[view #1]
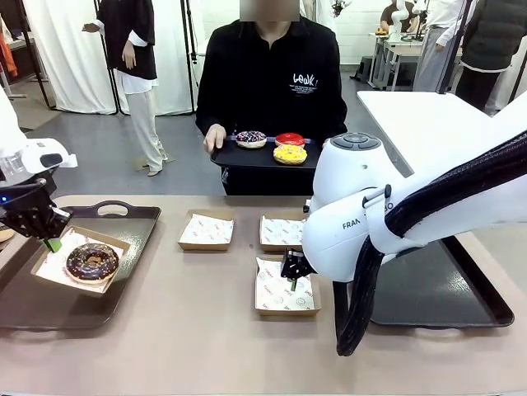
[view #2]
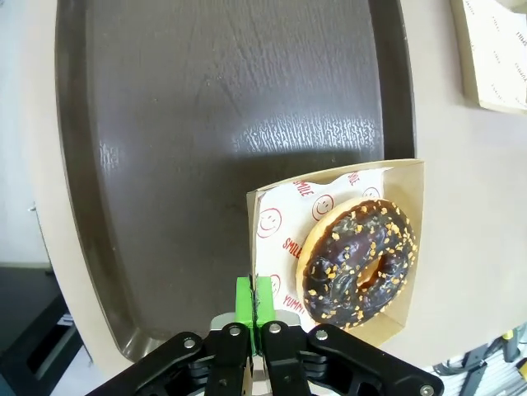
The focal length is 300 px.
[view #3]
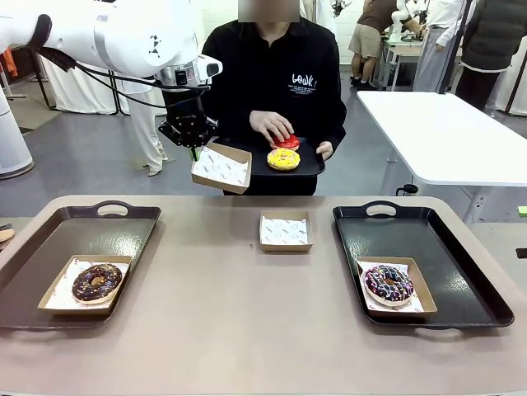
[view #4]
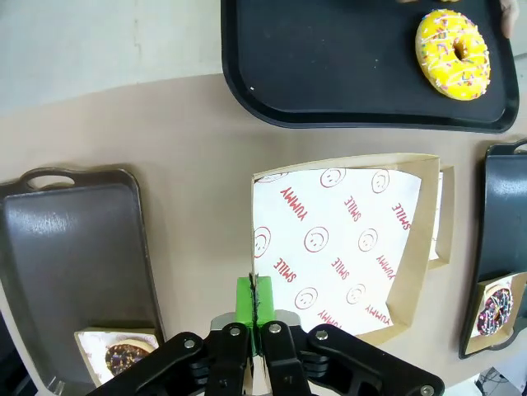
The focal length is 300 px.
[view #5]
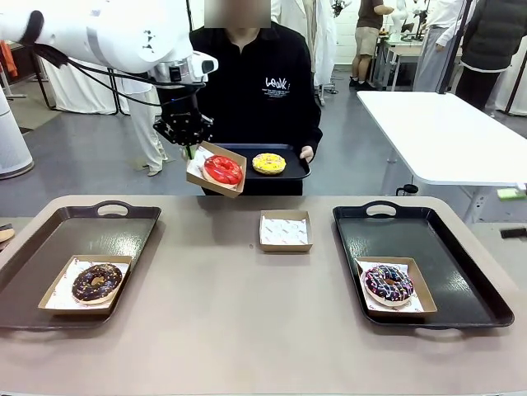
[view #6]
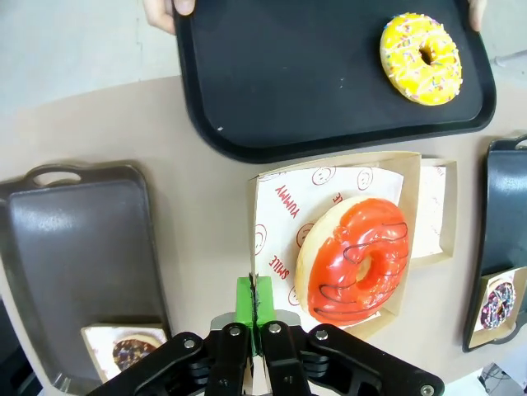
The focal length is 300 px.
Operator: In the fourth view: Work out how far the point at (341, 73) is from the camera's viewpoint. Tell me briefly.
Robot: The point at (341, 73) sits about 24.9 centimeters away.
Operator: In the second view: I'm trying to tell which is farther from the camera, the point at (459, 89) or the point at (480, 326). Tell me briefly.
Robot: The point at (480, 326) is further.
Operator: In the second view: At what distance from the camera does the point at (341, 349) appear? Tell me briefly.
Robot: It's 9.2 centimeters away.
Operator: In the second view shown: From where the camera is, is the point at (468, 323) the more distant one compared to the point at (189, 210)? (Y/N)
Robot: Y
